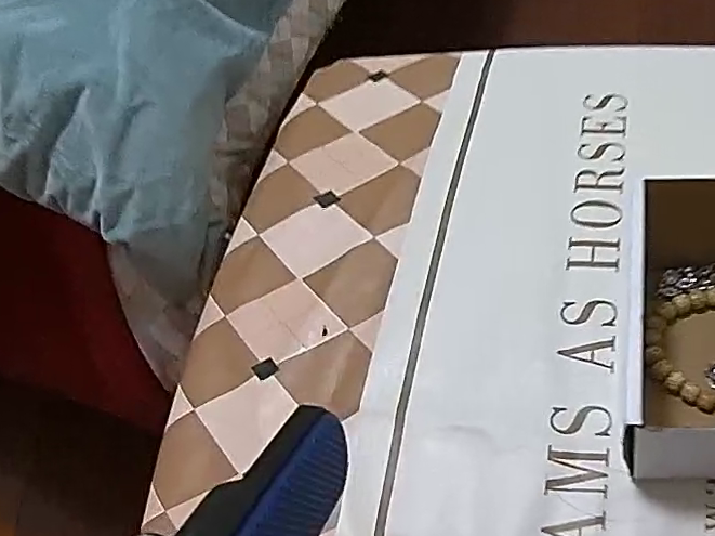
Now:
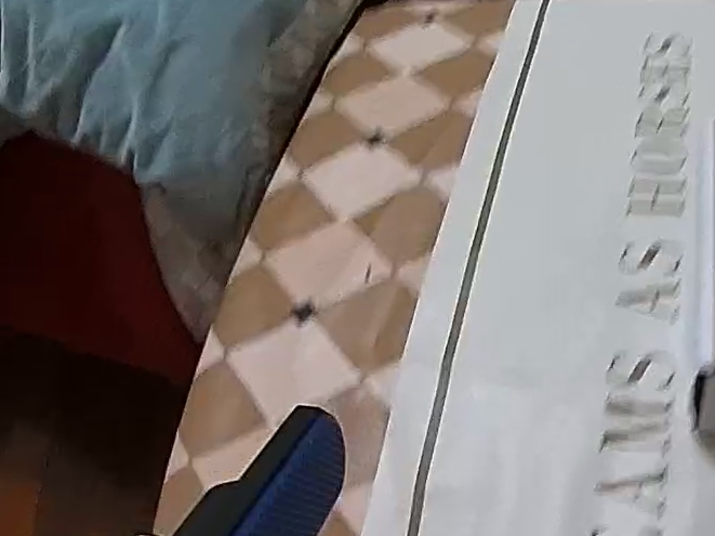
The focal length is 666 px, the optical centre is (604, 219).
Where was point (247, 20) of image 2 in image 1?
[203, 83]
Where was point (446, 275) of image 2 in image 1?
[397, 331]
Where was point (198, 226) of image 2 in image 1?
[163, 284]
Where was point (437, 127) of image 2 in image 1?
[386, 185]
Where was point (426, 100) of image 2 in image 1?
[375, 158]
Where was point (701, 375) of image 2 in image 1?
[630, 428]
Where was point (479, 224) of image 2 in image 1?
[428, 281]
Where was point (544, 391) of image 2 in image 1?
[491, 441]
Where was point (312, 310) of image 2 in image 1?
[272, 365]
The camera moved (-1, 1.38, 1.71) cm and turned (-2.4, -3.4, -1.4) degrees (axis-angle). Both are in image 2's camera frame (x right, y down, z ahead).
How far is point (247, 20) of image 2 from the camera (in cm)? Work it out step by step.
In image 1: (203, 83)
Lens distortion: too large to triangulate
Depth ≈ 34.0 cm
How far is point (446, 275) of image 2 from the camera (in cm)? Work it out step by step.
In image 1: (397, 331)
Lens distortion: too large to triangulate
Depth ≈ 29.1 cm
